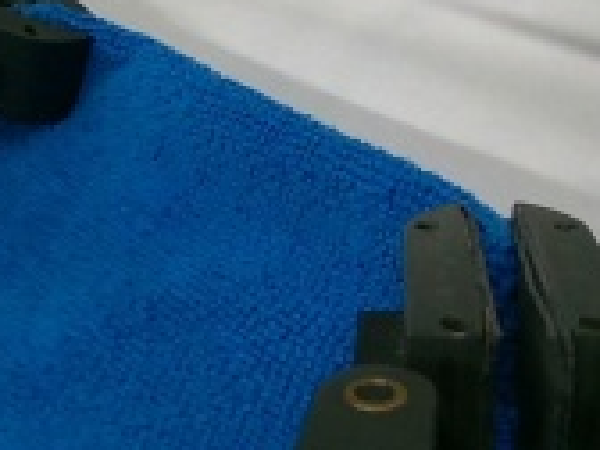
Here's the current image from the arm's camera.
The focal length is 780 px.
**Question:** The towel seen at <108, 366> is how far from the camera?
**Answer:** The towel seen at <108, 366> sits about 5.0 inches away.

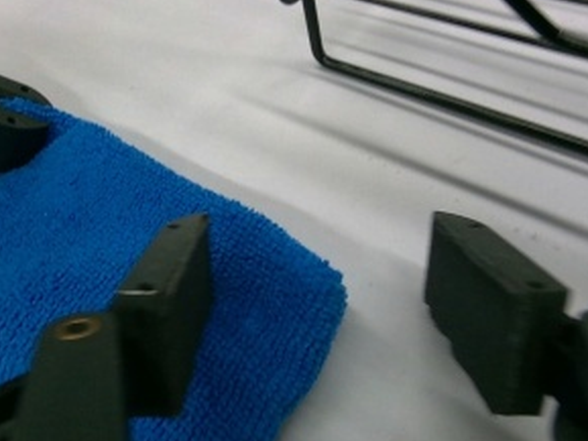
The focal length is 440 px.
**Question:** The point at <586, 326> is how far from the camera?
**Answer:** The point at <586, 326> sits about 2.5 inches away.

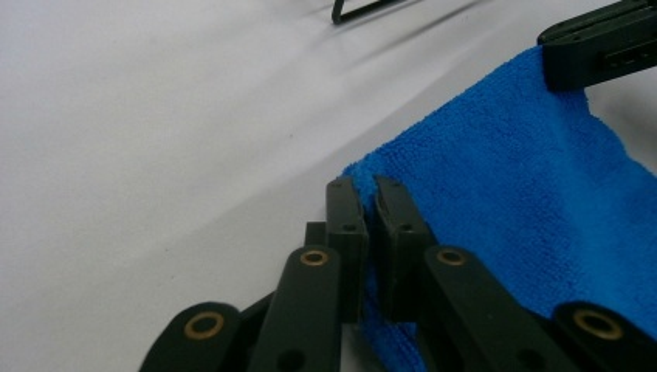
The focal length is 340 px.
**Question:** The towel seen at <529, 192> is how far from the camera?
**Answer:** The towel seen at <529, 192> sits about 4.9 inches away.

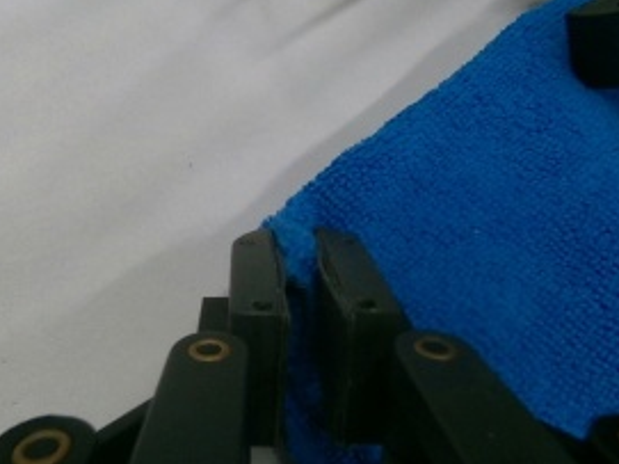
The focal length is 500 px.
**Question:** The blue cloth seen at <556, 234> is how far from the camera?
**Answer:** The blue cloth seen at <556, 234> sits about 4.4 inches away.

